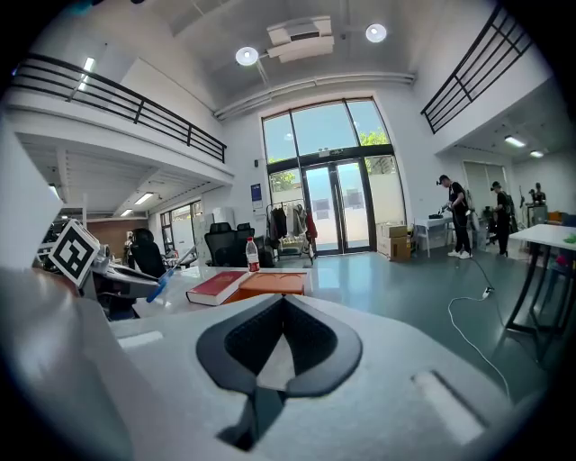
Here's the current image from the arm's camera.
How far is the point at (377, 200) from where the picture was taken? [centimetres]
The camera is 301.7 cm from the point at (377, 200).

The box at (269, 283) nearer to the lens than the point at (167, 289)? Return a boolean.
true

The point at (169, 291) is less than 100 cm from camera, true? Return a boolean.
true

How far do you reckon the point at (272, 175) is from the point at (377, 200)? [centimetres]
Roughly 289.0 cm in a straight line.

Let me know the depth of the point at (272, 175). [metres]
That's 3.681 m.

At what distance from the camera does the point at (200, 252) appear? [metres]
Somewhere near 3.723 m.

